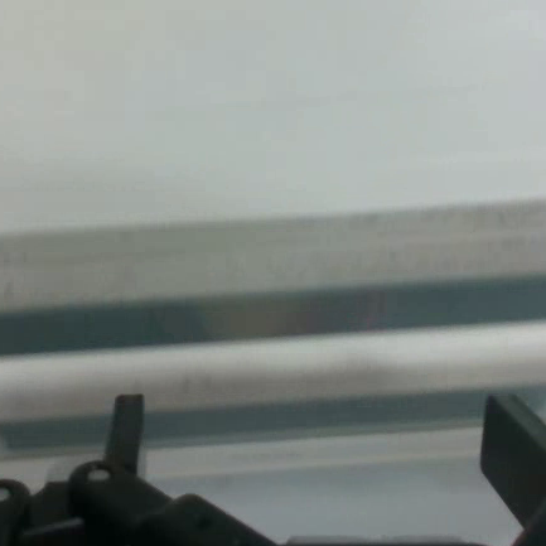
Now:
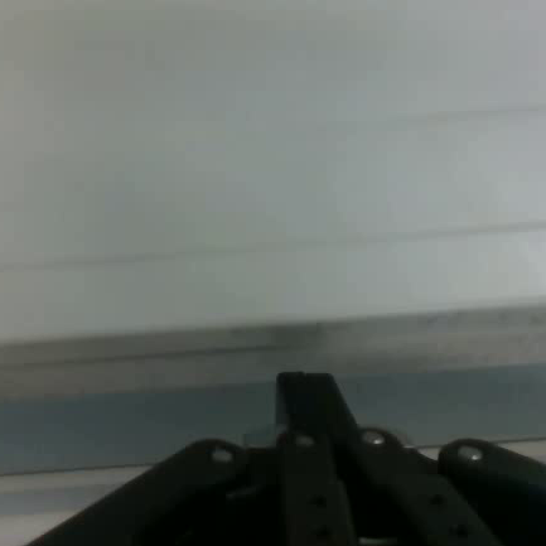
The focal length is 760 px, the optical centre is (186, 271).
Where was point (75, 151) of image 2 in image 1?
[181, 110]
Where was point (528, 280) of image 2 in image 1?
[499, 187]
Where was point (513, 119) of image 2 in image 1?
[482, 93]
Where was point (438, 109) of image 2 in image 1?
[431, 86]
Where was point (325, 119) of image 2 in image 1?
[355, 92]
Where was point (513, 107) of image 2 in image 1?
[481, 86]
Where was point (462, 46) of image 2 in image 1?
[444, 50]
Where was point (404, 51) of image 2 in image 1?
[405, 52]
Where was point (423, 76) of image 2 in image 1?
[419, 67]
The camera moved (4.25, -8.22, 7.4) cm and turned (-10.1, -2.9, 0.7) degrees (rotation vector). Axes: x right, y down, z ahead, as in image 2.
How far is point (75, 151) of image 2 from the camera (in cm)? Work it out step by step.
Match in image 1: (181, 110)
Lens distortion: small
Without the rotation = (181, 110) rotated by (10.1, 2.9, -0.7) degrees = (217, -37)
Disparity in y = -37 - 151 = -188 px
Pixels from centre = -37 - 271 = -308 px
Depth = (focal length · move down - pixels from centre · move ahead) / disparity = (760 · (-8.22) - (-308) · 7.4) / (-188) = (-6247.2 - (-2279.2)) / (-188) = -3968 / (-188) = 21.1 cm
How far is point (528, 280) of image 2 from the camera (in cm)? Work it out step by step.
Match in image 1: (499, 187)
Lens distortion: small
Without the rotation = (499, 187) rotated by (10.1, 2.9, -0.7) degrees = (556, 39)
Disparity in y = 39 - 280 = -241 px
Pixels from centre = 39 - 271 = -232 px
Depth = (focal length · move down - pixels from centre · move ahead) / disparity = (760 · (-8.22) - (-232) · 7.4) / (-241) = (-6247.2 - (-1716.8)) / (-241) = -4530.4 / (-241) = 18.8 cm
